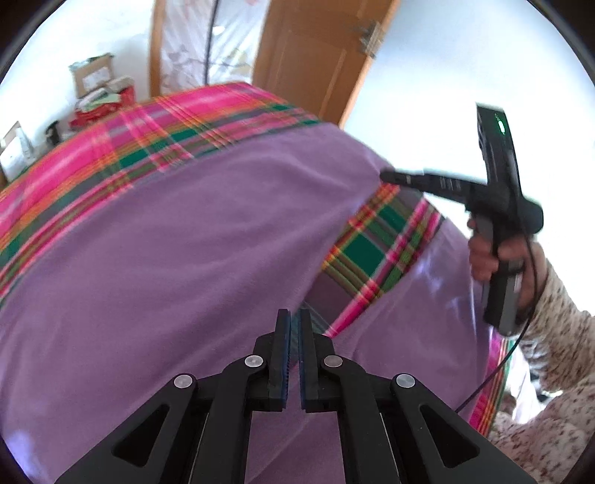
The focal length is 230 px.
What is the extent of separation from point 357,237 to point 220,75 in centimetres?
178.4

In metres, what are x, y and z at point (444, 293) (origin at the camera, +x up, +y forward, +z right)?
(-0.042, 0.217, 0.166)

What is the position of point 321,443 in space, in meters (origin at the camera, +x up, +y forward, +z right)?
(-0.128, 0.117, 0.017)

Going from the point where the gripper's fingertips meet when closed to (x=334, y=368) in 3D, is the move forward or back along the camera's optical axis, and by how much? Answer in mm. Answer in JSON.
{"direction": "back", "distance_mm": 57}

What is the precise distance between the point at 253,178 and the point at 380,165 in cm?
20.2

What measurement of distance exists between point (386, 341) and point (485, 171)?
3.858 feet

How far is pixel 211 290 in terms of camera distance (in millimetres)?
154

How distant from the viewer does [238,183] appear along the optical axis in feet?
0.726

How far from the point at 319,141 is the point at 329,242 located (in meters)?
0.182

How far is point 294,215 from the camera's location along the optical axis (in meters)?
0.219

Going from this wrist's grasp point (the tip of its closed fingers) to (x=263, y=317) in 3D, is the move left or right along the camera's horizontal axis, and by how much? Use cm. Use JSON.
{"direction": "left", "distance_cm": 2.3}

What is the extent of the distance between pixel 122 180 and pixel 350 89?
1.021 m

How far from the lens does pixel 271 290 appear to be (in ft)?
0.551

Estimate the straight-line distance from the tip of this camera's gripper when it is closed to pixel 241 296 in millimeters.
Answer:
48

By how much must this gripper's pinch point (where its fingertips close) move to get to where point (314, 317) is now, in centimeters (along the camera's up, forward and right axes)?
(-1.4, 4.5, 1.5)

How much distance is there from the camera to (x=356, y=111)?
1.147 m

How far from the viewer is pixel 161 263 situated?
154 millimetres

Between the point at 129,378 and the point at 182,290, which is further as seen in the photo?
the point at 182,290

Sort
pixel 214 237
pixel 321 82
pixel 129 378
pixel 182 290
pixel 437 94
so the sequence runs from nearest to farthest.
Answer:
pixel 129 378
pixel 182 290
pixel 214 237
pixel 437 94
pixel 321 82

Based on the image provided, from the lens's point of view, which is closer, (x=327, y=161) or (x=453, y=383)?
(x=453, y=383)

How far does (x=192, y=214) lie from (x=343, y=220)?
0.151 metres

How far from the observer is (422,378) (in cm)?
15.7

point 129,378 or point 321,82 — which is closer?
point 129,378

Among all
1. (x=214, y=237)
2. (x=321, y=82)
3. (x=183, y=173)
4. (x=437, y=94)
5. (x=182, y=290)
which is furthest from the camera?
(x=321, y=82)

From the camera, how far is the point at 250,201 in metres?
0.212

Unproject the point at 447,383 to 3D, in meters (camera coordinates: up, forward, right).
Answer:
(-0.120, 0.157, 0.142)

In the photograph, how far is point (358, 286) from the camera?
7.94 inches
